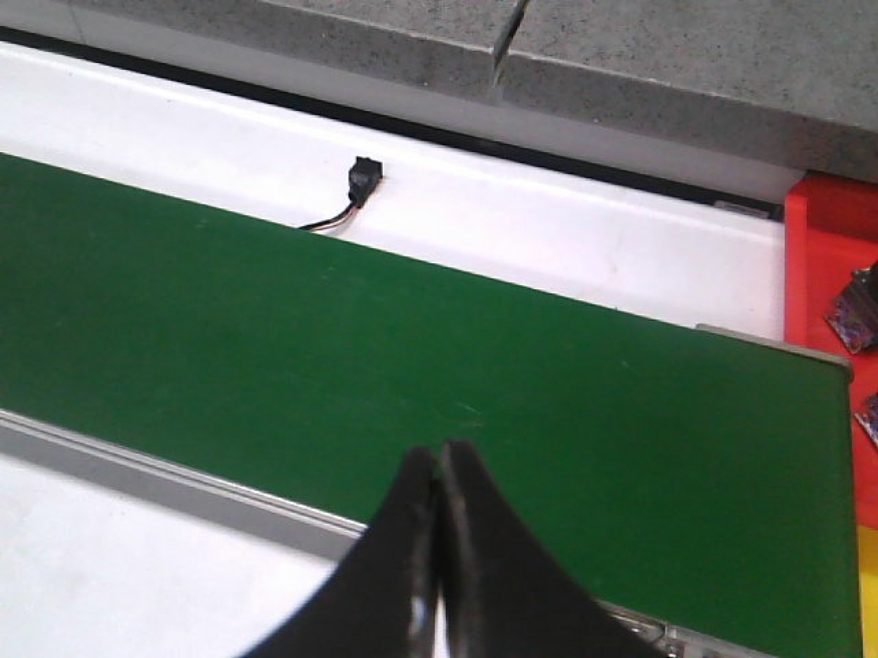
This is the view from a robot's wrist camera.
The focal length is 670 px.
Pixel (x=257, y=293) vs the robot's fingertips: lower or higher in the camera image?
higher
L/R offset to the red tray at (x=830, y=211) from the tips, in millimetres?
right 270
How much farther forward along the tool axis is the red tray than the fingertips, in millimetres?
357
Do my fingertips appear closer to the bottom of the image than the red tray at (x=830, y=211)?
yes
